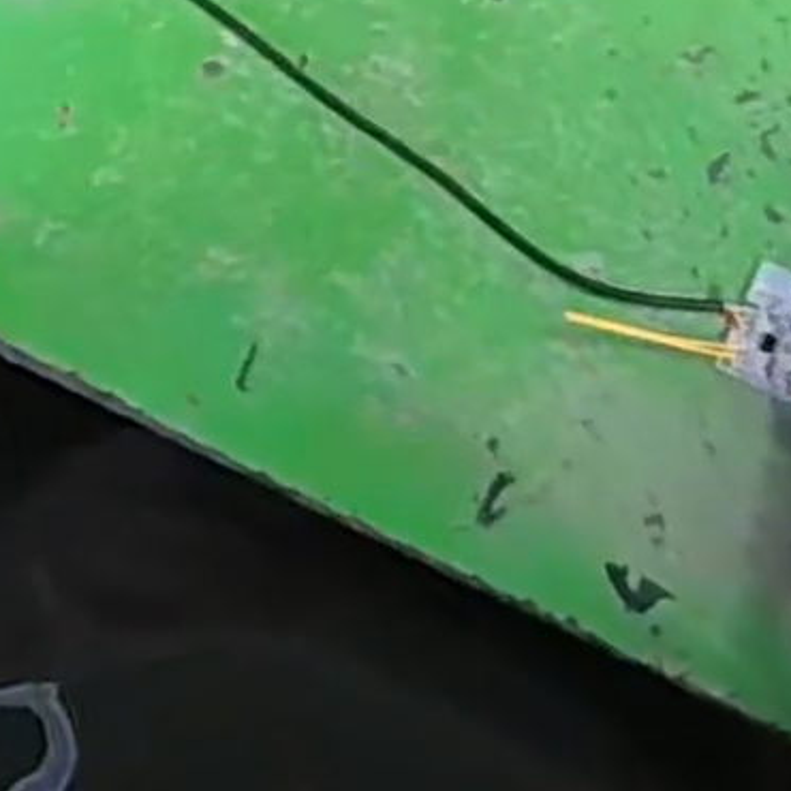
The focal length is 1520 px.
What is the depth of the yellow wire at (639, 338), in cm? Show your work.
Opposite edges: (563, 318), (732, 355)
Physical size: about 4.6 cm
Size in the image = sqrt((732 - 563)^2 + (355 - 318)^2) = 173 px
Depth = focal length * physical size / size in the image = 1520 * 4.6 / 173 = 40.4 cm
